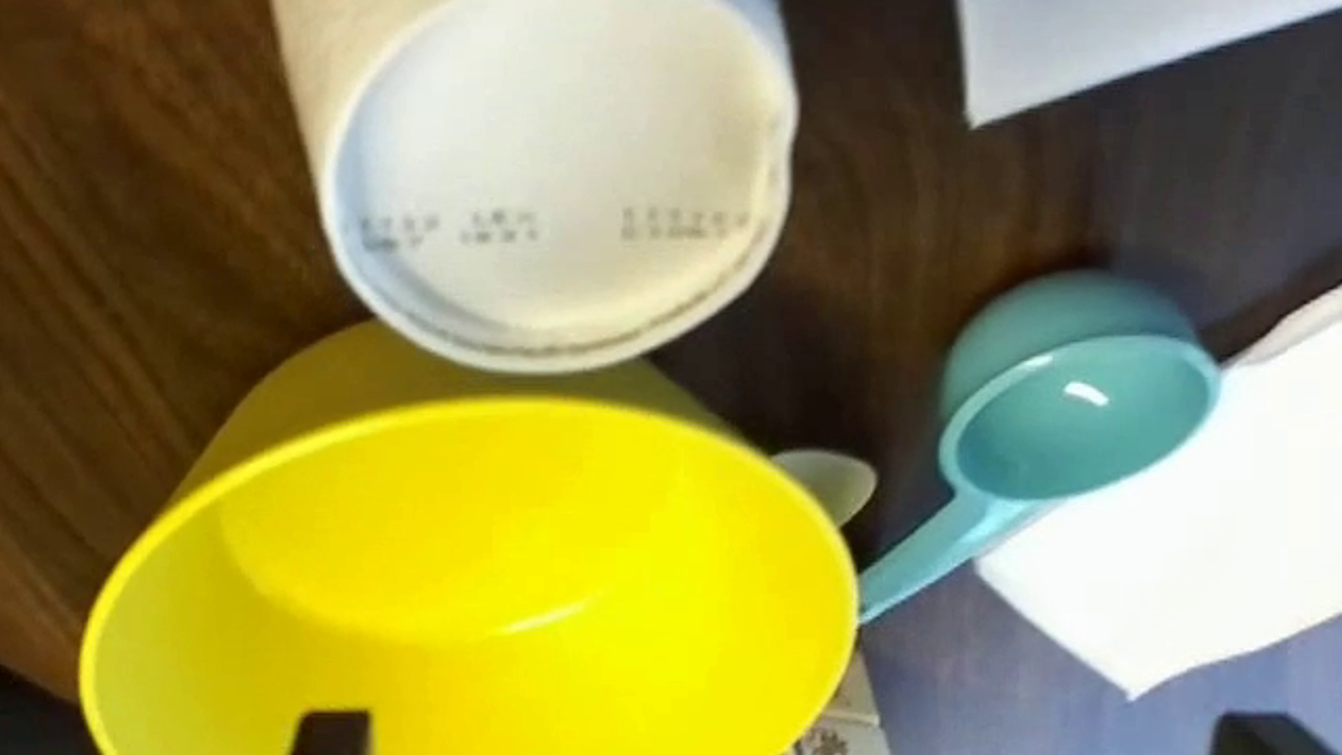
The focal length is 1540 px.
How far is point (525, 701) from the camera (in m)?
0.43
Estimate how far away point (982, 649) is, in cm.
48.9
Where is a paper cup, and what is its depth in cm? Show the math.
Location: (533, 45)
Edge pixels: (303, 128), (782, 34)
Span in pixels = √((782 - 303)² + (128 - 34)²) = 488 px
Real span ≈ 5.8 cm
Distance = focal length × real span / span in pixels = 1540 × 5.8 / 488 = 18.3 cm
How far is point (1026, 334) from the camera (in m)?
0.34
